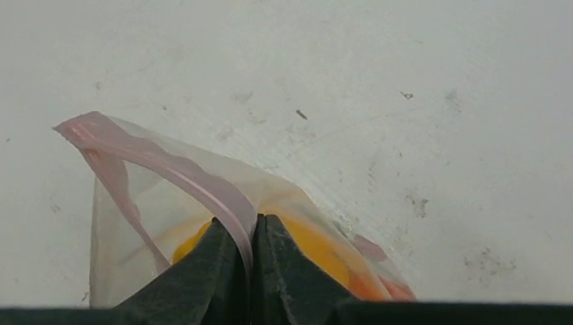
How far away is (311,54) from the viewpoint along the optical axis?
46.1cm

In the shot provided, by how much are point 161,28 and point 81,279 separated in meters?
0.242

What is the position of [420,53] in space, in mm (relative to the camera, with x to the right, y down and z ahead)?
(118, -97, 455)

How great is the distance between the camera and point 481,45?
453mm

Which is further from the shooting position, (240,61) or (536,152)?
(240,61)

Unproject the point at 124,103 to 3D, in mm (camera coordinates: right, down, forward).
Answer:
(-150, -55, 461)

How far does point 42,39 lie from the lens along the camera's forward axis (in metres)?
0.487

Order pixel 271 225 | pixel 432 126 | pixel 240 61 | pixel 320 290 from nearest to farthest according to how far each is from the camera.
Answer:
pixel 320 290, pixel 271 225, pixel 432 126, pixel 240 61

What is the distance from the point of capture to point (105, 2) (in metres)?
0.493

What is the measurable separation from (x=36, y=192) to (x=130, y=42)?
164mm

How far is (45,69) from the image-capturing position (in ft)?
1.565

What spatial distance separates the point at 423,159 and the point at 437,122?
0.036m

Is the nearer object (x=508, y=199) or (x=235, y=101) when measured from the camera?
(x=508, y=199)

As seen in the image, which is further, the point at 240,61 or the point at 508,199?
the point at 240,61

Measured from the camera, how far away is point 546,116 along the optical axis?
0.432m

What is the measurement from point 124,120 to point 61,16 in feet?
0.455

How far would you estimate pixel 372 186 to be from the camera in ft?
1.394

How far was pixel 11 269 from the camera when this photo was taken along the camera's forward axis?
1.395 feet

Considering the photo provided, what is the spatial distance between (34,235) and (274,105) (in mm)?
240

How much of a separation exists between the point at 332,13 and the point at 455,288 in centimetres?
26.1

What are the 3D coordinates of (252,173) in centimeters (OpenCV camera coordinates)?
(-2.9, 0.9, 41.4)

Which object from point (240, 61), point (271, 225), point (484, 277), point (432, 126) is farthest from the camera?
point (240, 61)

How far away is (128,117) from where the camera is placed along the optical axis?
1.503 feet
